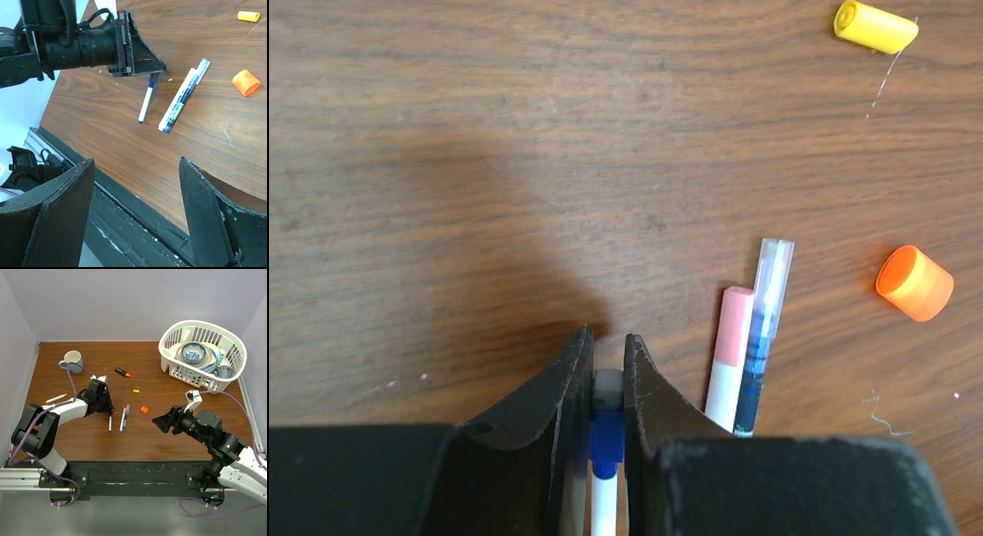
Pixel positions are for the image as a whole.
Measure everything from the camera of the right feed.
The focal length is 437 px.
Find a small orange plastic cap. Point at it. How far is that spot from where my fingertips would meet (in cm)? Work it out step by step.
Where the fingertips would meet: pixel (609, 344), depth: about 14.8 cm
Small orange plastic cap: pixel (915, 281), depth: about 19.4 cm
Ahead = object depth - fingertip depth = 19.4 - 14.8 = 4.6 cm
Right of the fingertips: about 13.5 cm
Down from the fingertips: about -2.0 cm
Straight-line distance = sqrt(ahead^2 + right^2 + down^2) = sqrt(4.6^2 + 13.5^2 + (-2.0)^2) = 14.4 cm
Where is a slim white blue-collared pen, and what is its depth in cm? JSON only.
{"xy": [603, 501], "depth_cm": 15.4}
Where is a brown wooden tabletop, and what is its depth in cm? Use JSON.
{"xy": [491, 134], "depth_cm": 13.2}
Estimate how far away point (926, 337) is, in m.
0.230
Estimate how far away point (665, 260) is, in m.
0.163
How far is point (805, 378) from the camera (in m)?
0.205
